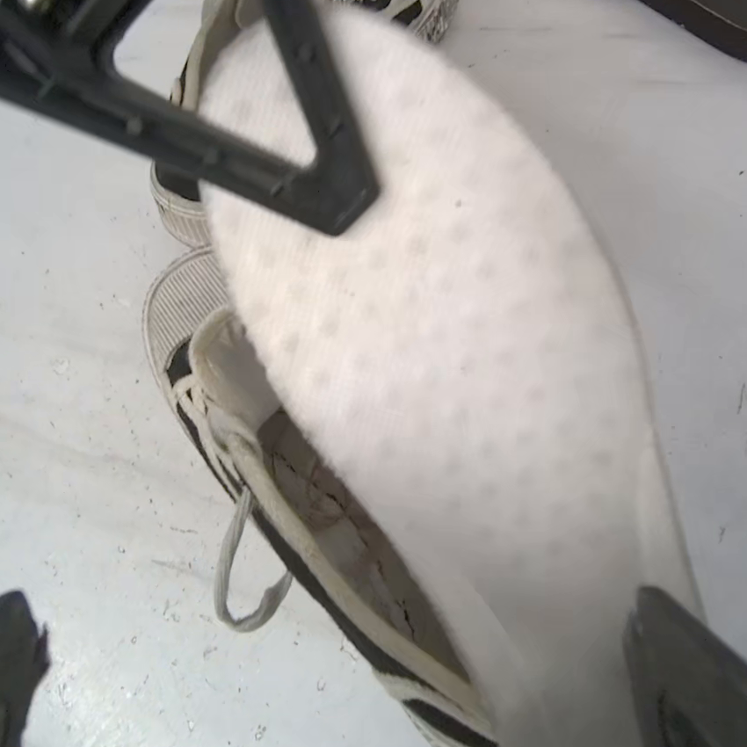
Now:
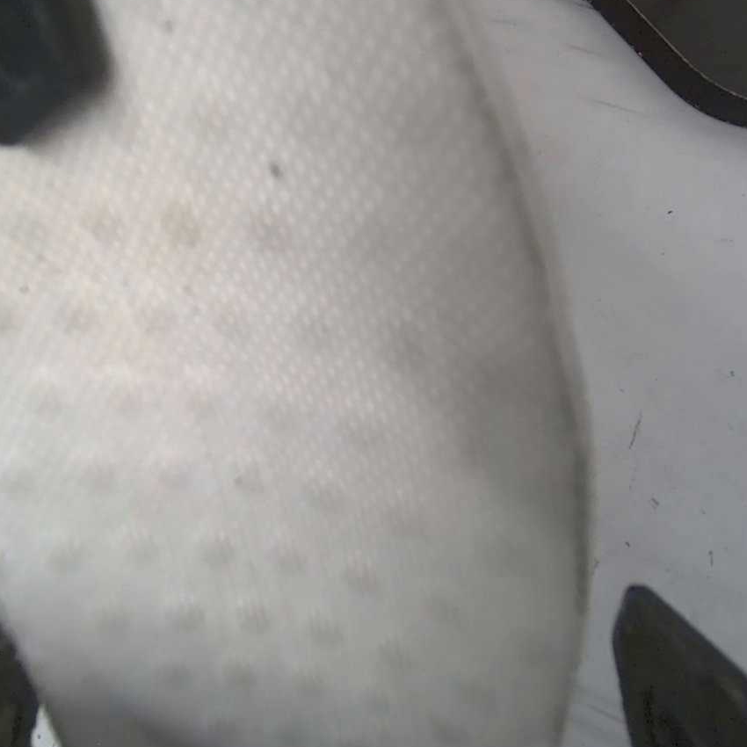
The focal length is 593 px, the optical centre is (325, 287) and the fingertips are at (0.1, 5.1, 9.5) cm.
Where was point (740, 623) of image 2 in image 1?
out of view
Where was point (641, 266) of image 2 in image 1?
[719, 232]
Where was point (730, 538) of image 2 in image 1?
out of view
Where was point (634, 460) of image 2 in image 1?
[744, 424]
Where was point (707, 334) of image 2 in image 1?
out of view
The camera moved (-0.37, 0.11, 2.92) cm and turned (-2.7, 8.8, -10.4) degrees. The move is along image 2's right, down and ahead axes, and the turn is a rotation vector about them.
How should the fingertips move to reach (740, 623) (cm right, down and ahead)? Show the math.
Same point in image 1: out of view, so can't triangulate
Depth by eye ≈ 23.6 cm
Right of the camera ≈ 16.6 cm
Down from the camera ≈ 12.5 cm
From the fingertips = (right, down, depth) - fingertips = (16.6, 12.5, 23.6) - (0.1, 5.1, 9.5) = (16.5, 7.4, 14.1) cm
Between the fingers? no
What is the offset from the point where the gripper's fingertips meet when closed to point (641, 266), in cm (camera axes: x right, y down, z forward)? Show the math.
Same point in image 1: (719, 232)
Lens distortion: small
Corrected for the turn = (719, 232) rotated by (2.7, -8.8, 10.4) degrees = (606, 268)
Shift in x = 606 - 641 = -35 px
Pixels from centre = 606 - 325 = 281 px
Depth = (focal length × move right - pixels from centre × move ahead) / shift = (593 × (-0.37) - 281 × 2.92) / (-35) = (-219.41 - 820.52) / (-35) = -1039.93 / (-35) = 29.7 cm
Right of the camera = (x - centre x) × depth / focal length = (641 - 325) × 29.7 / 593 = 15.8 cm
Down from the camera = (y - centre y) × depth / focal length = (266 - 287) × 29.7 / 593 = -1.1 cm
From the fingertips = (right, down, depth) - fingertips = (15.8, -1.1, 29.7) - (0.1, 5.1, 9.5) = (15.7, -6.2, 20.2) cm
Between the fingers? no
